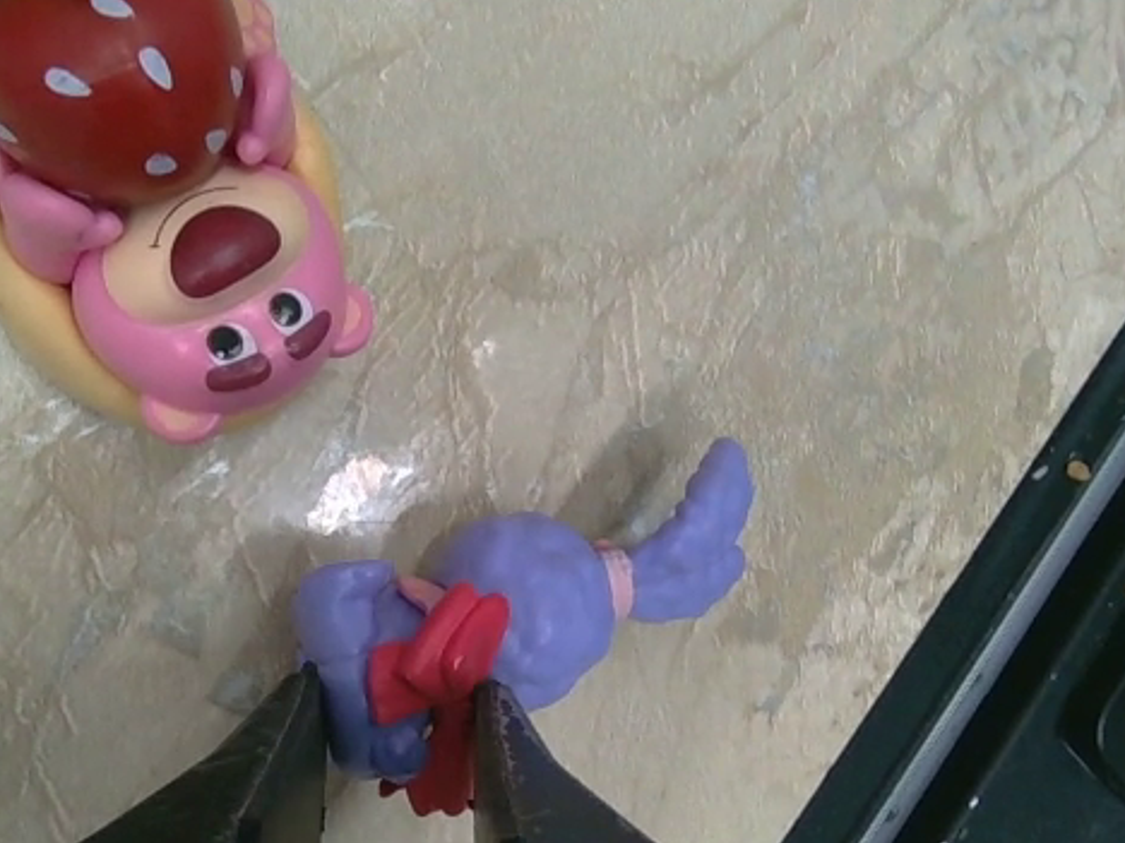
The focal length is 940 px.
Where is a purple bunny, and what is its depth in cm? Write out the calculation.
Position in the image: (570, 589)
Opposite edges: (510, 515), (568, 693)
Span in pixels = √((568 - 510)² + (693 - 515)²) = 187 px
Actual span ≈ 3.0 cm
Distance = focal length · actual span / span in pixels = 940 · 3.0 / 187 = 15.1 cm
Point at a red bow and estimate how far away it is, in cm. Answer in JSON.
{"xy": [426, 673], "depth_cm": 13.3}
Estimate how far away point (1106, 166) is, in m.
0.226
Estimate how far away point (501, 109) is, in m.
0.166
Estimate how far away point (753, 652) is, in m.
0.202
